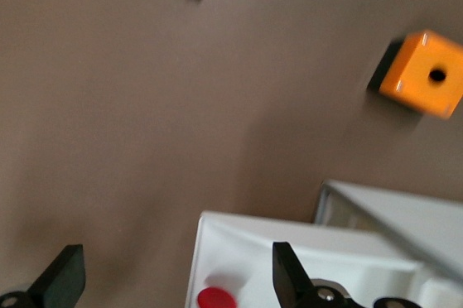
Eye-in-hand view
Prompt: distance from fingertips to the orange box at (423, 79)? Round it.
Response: Straight-line range from the fingertips to the orange box at (423, 79): 36 cm.

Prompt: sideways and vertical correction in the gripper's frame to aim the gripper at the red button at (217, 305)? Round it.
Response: The alignment correction needed for the red button at (217, 305) in the tool frame is 3 cm right and 12 cm down.

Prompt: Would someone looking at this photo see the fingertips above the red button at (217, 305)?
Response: Yes.

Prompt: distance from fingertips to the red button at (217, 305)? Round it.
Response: Straight-line range from the fingertips to the red button at (217, 305): 18 cm.

